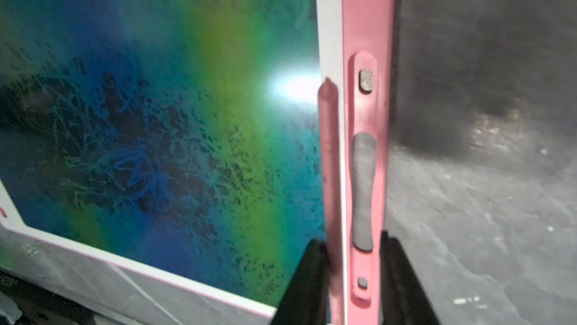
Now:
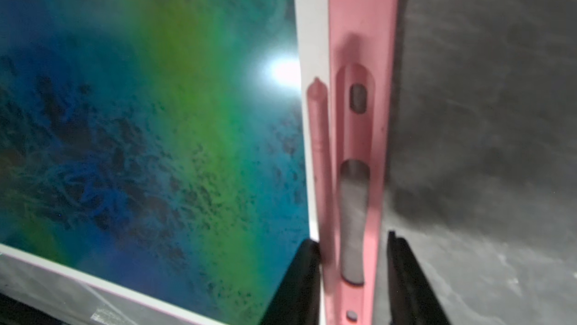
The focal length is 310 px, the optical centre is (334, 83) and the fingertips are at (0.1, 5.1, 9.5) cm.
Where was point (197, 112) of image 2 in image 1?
[236, 97]
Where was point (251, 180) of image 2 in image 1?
[278, 155]
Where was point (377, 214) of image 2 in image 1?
[382, 183]
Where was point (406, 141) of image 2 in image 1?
[404, 115]
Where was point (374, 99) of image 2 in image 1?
[378, 81]
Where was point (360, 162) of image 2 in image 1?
[367, 135]
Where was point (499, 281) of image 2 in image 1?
[487, 239]
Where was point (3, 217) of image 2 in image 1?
[54, 206]
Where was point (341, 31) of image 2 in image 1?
[351, 27]
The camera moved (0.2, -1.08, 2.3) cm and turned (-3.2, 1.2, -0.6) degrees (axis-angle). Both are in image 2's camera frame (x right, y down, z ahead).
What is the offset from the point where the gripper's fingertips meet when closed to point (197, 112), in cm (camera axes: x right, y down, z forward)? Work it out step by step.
In image 1: (236, 97)
Lens distortion: small
Corrected for the turn = (236, 97) rotated by (3.2, -1.2, 0.6) degrees = (229, 79)
Parallax in y = 79 - 112 = -33 px
Pixels from centre = 79 - 83 = -4 px
Depth = (focal length * move down - pixels from centre * move ahead) / parallax = (310 * (-1.08) - (-4) * 2.3) / (-33) = (-334.8 - (-9.2)) / (-33) = -325.6 / (-33) = 9.9 cm
Right of the camera = (x - centre x) * depth / focal length = (197 - 334) * 9.9 / 310 = -4.4 cm
Down from the camera = (y - centre y) * depth / focal length = (112 - 83) * 9.9 / 310 = 0.9 cm
From the fingertips = (right, down, depth) - fingertips = (-4.4, 0.9, 9.9) - (0.1, 5.1, 9.5) = (-4.5, -4.2, 0.4) cm
Would closing now pinch that exact spot? no
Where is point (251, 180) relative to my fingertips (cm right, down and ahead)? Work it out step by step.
In image 1: (278, 155)
Lens distortion: small
Corrected for the turn = (278, 155) rotated by (3.2, -1.2, 0.6) degrees = (271, 137)
Parallax in y = 137 - 180 = -43 px
Pixels from centre = 137 - 83 = 54 px
Depth = (focal length * move down - pixels from centre * move ahead) / parallax = (310 * (-1.08) - 54 * 2.3) / (-43) = (-334.8 - 124.2) / (-43) = -459 / (-43) = 10.7 cm
Right of the camera: about -2.8 cm
Down from the camera: about 3.1 cm
From the fingertips = (right, down, depth) - fingertips = (-2.8, 3.1, 10.7) - (0.1, 5.1, 9.5) = (-2.9, -2.0, 1.2) cm
Would closing now pinch that exact spot? no
